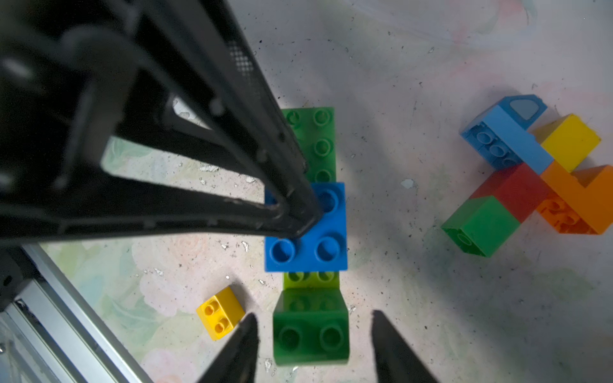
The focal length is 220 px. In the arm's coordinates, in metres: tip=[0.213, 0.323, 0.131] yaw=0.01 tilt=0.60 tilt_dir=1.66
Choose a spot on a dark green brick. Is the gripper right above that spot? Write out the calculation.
Dark green brick: pixel (309, 334)
Where the gripper would land: (311, 321)
Gap right in the picture ~ 0.000 m
Gap up in the picture ~ 0.001 m
Picture right, in the arm's axes = (cos(yaw), sin(yaw)) = (cos(0.01), sin(0.01)) = (1.000, 0.010)
Picture up, in the arm's axes = (-sin(yaw), cos(yaw)) = (-0.010, 1.000)
Move = gap right * picture right + gap up * picture up = 0.000 * (1.000, 0.010) + 0.001 * (-0.010, 1.000) = (0.000, 0.001) m
New position = tip + move = (0.213, 0.323) + (0.000, 0.001) = (0.213, 0.324) m
Distance to move = sqrt(0.000**2 + 0.001**2) = 0.001 m
Lined up (within 0.02 m)? 0.001 < 0.02, so yes
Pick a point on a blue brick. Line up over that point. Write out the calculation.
Blue brick: pixel (318, 232)
Where the gripper would land: (311, 321)
Gap right in the picture ~ 0.003 m
Gap up in the picture ~ 0.036 m
Picture right, in the arm's axes = (cos(yaw), sin(yaw)) = (cos(0.01), sin(0.01)) = (1.000, 0.010)
Picture up, in the arm's axes = (-sin(yaw), cos(yaw)) = (-0.010, 1.000)
Move = gap right * picture right + gap up * picture up = 0.003 * (1.000, 0.010) + 0.036 * (-0.010, 1.000) = (0.003, 0.036) m
New position = tip + move = (0.213, 0.323) + (0.003, 0.036) = (0.216, 0.359) m
Distance to move = sqrt(0.003**2 + 0.036**2) = 0.036 m
Lined up already (within 0.02 m)? 0.036 >= 0.02, so no
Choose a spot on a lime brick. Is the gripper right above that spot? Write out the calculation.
Lime brick: pixel (309, 278)
Where the gripper would land: (311, 321)
Gap right in the picture ~ -0.002 m
Gap up in the picture ~ 0.015 m
Picture right, in the arm's axes = (cos(yaw), sin(yaw)) = (cos(0.01), sin(0.01)) = (1.000, 0.010)
Picture up, in the arm's axes = (-sin(yaw), cos(yaw)) = (-0.010, 1.000)
Move = gap right * picture right + gap up * picture up = -0.002 * (1.000, 0.010) + 0.015 * (-0.010, 1.000) = (-0.002, 0.015) m
New position = tip + move = (0.213, 0.323) + (-0.002, 0.015) = (0.211, 0.338) m
Distance to move = sqrt((-0.002)**2 + 0.015**2) = 0.015 m
Lined up (within 0.02 m)? 0.015 < 0.02, so yes
